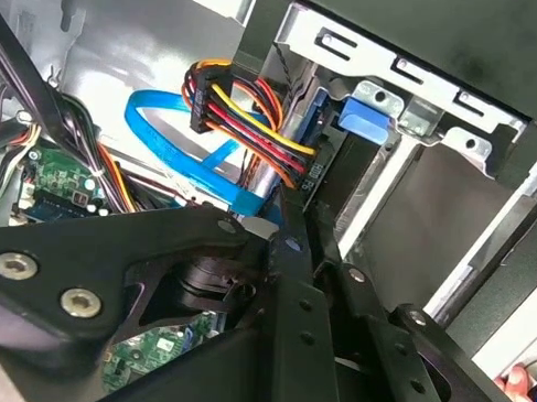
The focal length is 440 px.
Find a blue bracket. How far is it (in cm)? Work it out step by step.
Pixel: (364, 119)
Opposite edges: (342, 110), (388, 133)
Size in pixels = √((388 − 342)² + (133 − 110)²) = 51 px
True size ≈ 1.7 cm
Distance = focal length × true size ÷ size in pixels = 440 × 1.7 ÷ 51 = 14.7 cm
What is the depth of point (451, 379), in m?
0.10
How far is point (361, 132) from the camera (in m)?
0.15
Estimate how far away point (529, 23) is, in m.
0.12
